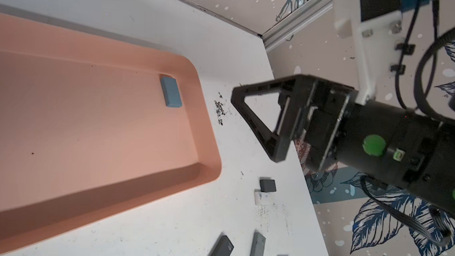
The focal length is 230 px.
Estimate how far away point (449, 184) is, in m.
0.145
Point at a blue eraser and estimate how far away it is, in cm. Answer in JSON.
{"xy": [168, 83], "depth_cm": 35.2}
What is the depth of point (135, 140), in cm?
29.6
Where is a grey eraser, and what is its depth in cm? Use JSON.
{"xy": [259, 241], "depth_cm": 41.5}
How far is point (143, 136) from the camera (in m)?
0.307
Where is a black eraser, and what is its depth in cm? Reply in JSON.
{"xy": [224, 247], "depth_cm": 34.8}
